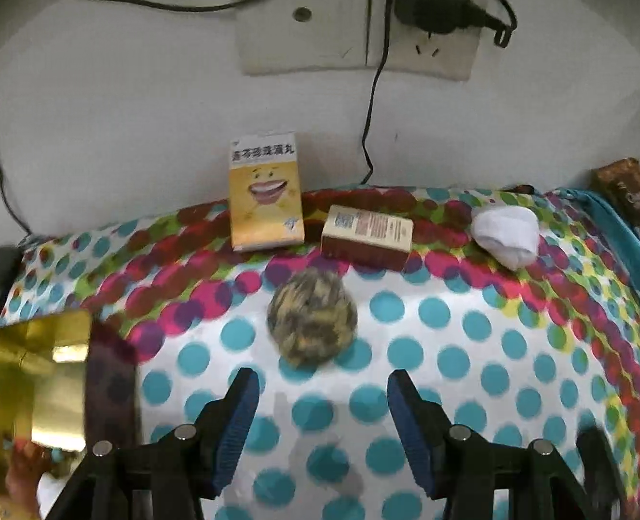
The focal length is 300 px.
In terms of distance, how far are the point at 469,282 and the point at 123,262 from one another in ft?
0.960

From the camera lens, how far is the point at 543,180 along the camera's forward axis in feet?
0.889

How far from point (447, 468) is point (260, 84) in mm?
233

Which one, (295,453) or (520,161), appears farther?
(520,161)

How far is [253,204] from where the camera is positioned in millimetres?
200

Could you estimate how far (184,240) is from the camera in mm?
234

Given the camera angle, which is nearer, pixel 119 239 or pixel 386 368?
pixel 386 368

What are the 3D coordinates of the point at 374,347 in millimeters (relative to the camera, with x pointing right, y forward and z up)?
(34, 179, -55)

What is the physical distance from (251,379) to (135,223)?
22.8cm

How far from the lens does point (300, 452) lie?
14.1cm

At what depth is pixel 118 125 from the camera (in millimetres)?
179

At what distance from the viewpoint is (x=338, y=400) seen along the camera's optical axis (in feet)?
0.524

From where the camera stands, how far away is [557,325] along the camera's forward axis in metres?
0.181

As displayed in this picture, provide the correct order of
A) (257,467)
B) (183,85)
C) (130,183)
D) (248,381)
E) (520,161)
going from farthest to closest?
(520,161) → (130,183) → (183,85) → (257,467) → (248,381)

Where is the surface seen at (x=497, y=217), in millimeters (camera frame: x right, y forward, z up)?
(136, 198, 36)

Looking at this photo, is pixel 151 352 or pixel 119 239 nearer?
pixel 151 352

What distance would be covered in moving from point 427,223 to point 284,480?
22.2 centimetres

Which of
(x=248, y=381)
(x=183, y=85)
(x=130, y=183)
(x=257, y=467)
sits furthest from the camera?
(x=130, y=183)

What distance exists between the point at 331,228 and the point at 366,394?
110 mm

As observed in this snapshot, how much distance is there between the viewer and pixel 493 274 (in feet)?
0.691

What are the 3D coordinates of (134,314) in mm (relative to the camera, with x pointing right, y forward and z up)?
(-144, 194, -38)

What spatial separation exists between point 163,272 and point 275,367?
0.403 feet

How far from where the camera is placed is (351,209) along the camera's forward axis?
210 mm
